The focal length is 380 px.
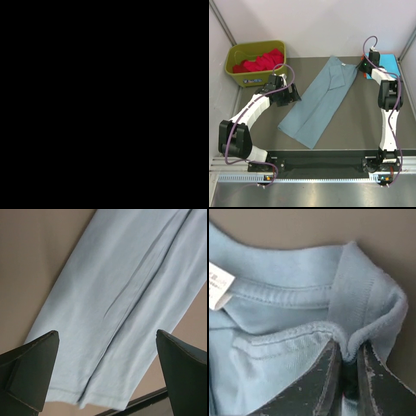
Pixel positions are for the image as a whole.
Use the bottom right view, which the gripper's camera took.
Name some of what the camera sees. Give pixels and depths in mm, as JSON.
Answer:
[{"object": "little white neck label", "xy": [210, 282], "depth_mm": 206}]

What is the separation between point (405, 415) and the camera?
3.07 inches

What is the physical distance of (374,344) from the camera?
153 millimetres

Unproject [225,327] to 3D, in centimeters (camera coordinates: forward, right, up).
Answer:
(20.4, -4.5, -0.8)

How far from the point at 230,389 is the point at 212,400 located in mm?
13

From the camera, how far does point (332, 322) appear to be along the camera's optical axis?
16.8cm

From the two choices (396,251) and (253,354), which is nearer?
(396,251)

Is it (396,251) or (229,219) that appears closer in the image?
(396,251)

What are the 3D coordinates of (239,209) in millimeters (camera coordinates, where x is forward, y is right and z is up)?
(209, -39, 56)

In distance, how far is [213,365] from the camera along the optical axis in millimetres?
209

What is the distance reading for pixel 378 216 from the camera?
16.2 centimetres

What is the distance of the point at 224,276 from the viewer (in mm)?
202

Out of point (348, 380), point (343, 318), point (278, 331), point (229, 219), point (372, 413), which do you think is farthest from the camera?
point (229, 219)

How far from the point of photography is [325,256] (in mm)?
174

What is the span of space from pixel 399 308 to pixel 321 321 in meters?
0.038

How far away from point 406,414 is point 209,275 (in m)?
0.153

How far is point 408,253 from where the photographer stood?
155mm

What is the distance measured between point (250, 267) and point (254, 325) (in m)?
0.030
